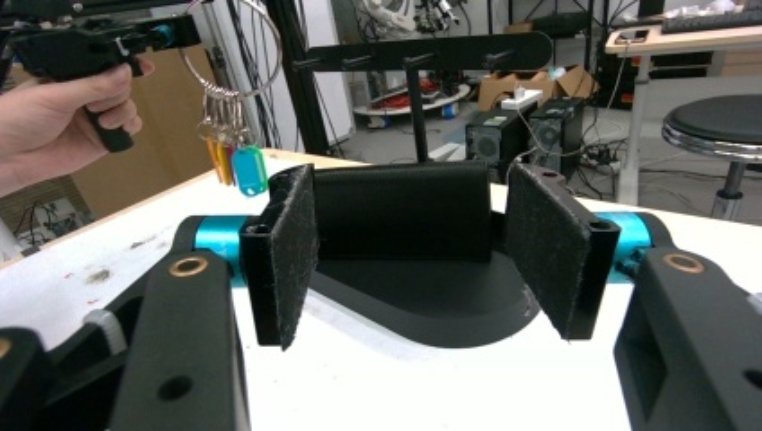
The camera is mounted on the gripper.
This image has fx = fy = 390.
**Set the gripper width for the blue tag near (248, 169): how wide is it? Tell me briefly.**
The real width of the blue tag near (248, 169) is roughly 2.7 centimeters.

**Camera distance of the blue tag near (248, 169)? Tell me briefly.**
The distance from the camera to the blue tag near (248, 169) is 38.1 centimeters.

**So how long's the blue tag near (248, 169)? Tell me briefly.**
Judging from the image, the blue tag near (248, 169) is about 4.7 centimeters long.

